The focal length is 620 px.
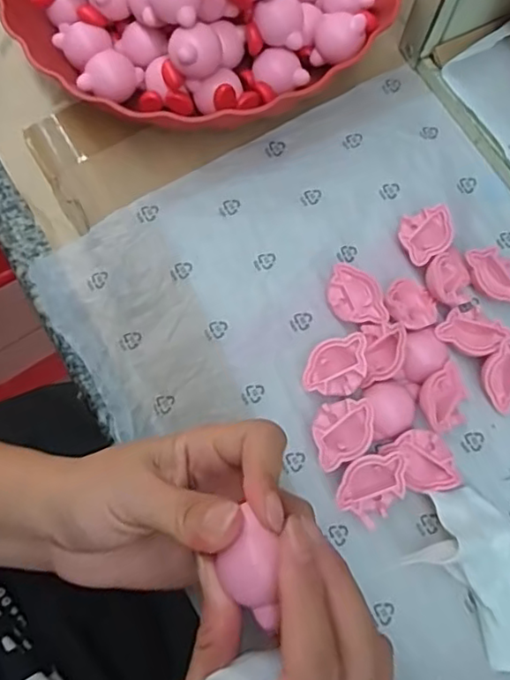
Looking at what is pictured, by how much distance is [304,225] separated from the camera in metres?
0.34

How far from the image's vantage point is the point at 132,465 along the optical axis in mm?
253

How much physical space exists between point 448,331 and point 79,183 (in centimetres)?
22.2

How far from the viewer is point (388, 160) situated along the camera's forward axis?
0.35 metres

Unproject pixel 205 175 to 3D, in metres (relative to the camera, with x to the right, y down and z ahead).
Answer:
(-0.029, -0.096, 0.345)

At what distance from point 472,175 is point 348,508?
0.20 metres

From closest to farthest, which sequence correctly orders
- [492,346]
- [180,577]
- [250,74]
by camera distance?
[180,577] < [492,346] < [250,74]

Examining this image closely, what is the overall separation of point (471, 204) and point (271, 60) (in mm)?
143

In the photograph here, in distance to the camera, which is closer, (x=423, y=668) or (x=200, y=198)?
(x=423, y=668)

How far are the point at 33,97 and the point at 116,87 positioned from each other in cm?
6.9

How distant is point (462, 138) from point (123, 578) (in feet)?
0.97

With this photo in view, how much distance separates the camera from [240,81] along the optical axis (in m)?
0.34

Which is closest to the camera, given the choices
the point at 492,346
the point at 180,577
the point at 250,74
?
the point at 180,577

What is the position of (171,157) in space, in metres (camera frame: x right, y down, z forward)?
(-0.049, -0.107, 0.348)

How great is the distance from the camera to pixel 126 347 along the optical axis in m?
0.33

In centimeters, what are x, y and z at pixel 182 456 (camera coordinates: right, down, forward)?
(-2.9, 4.6, 25.8)

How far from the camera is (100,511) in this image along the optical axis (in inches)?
9.50

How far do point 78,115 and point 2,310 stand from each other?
806 mm

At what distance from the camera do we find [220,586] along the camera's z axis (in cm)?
22.0

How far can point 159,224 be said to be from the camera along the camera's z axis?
0.34m

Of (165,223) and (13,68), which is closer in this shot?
(165,223)

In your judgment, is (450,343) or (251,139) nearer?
(450,343)

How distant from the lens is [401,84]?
361 millimetres
